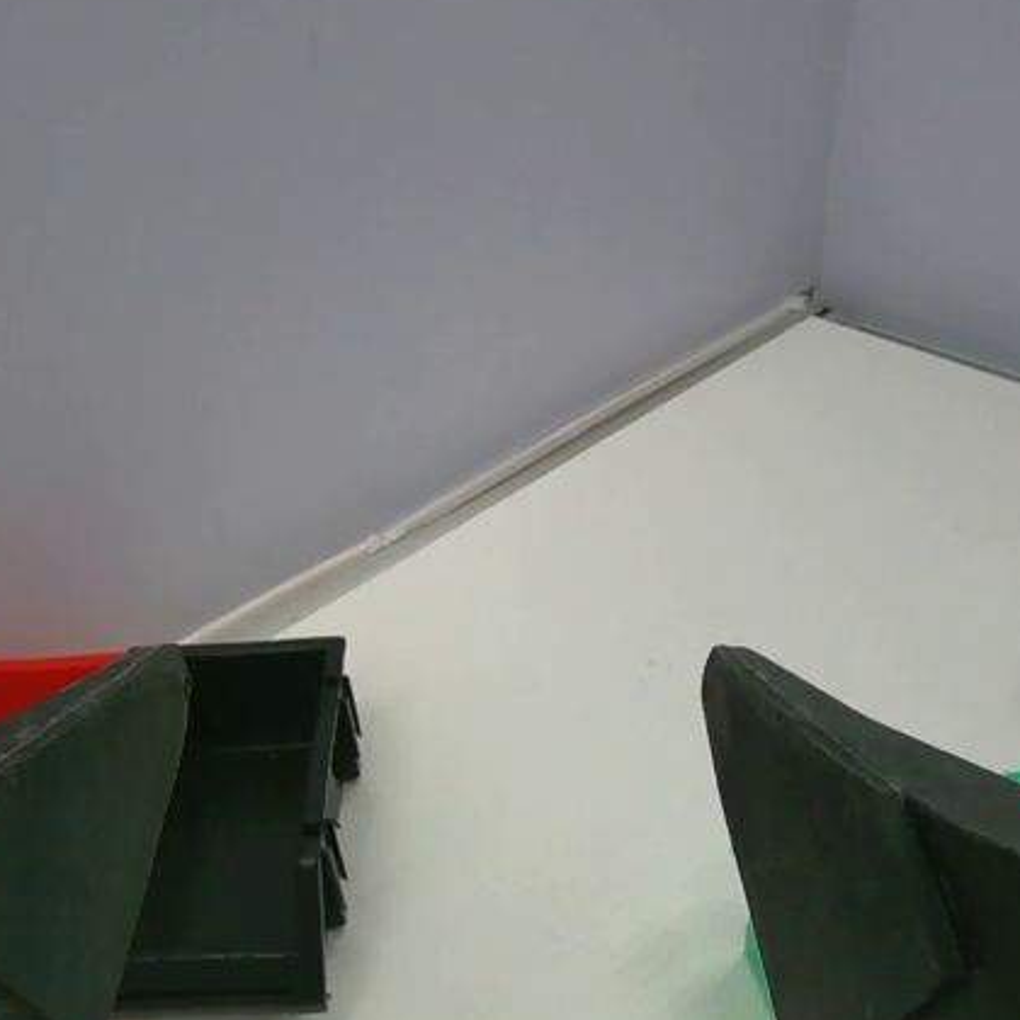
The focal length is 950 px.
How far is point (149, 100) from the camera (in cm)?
47.7
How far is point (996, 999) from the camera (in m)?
0.068
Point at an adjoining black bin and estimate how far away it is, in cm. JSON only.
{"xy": [244, 899], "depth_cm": 47.5}
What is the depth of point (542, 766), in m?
0.531
